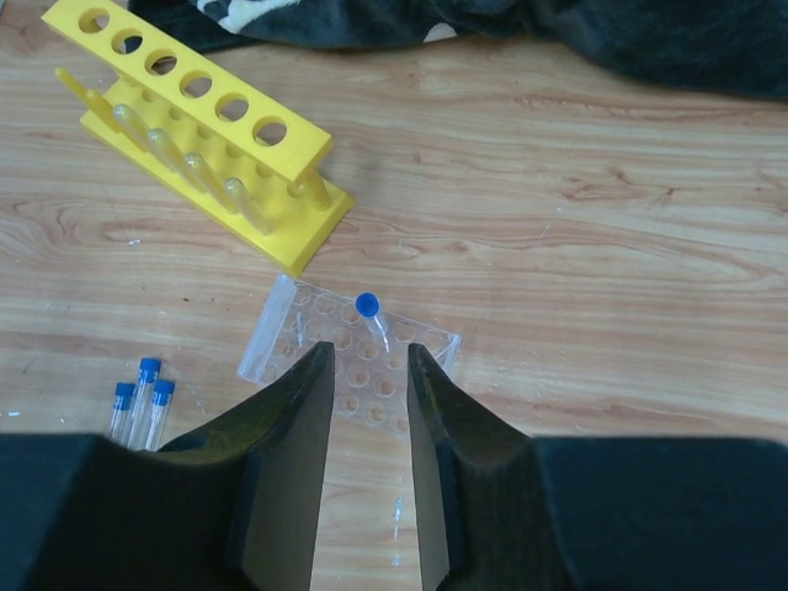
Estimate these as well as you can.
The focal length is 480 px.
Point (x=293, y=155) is 9.2 centimeters above the tabletop.
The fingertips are 20.0 centimeters off the tabletop.
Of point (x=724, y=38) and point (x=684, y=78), point (x=684, y=78) is lower.
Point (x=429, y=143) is 0.0 centimeters above the tabletop.
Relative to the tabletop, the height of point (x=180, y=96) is 9.2 centimeters.
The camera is 34.8 centimeters above the tabletop.
